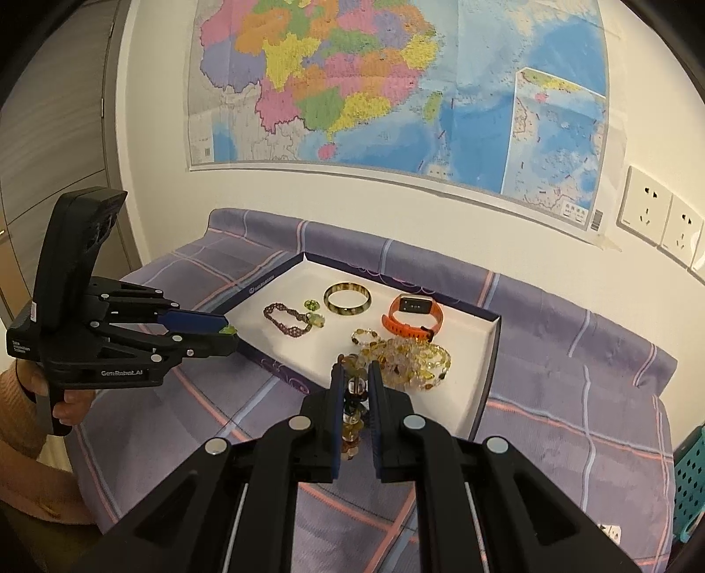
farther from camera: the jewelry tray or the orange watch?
orange watch
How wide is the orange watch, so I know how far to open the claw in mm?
69
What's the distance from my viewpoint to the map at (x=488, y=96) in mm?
233
